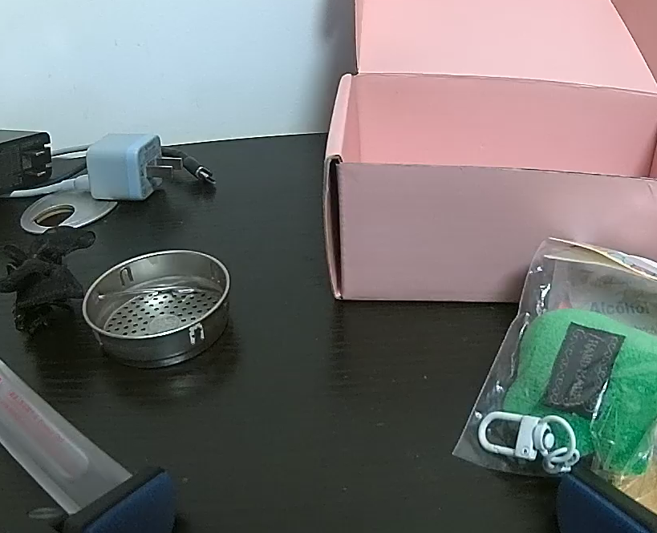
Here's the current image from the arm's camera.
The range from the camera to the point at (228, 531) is 143 millimeters.
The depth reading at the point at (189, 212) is 301 millimeters.
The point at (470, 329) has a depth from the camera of 212 millimeters.
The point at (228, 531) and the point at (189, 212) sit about 190 millimeters from each other.
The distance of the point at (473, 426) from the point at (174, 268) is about 129 millimeters.
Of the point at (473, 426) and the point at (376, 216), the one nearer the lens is the point at (473, 426).
